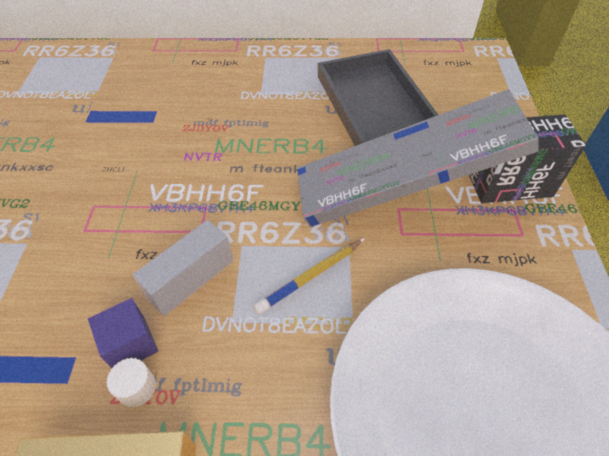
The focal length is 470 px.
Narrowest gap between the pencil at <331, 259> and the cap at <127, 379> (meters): 0.087 meters
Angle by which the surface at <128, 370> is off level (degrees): 0 deg
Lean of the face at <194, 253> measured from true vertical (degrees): 89 deg
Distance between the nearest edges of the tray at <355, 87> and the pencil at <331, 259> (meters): 0.099 meters
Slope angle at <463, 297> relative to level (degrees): 31 deg
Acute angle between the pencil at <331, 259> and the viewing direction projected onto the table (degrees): 54 deg
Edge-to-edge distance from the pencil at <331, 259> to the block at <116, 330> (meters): 0.077 meters
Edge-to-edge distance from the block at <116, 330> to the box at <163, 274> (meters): 0.011 meters
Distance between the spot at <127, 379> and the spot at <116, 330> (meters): 0.035 meters
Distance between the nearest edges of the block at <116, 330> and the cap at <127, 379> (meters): 0.004 meters
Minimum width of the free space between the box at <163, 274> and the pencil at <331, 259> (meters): 0.045 meters
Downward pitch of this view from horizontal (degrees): 53 deg
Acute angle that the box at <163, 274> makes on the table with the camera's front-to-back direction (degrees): 45 deg
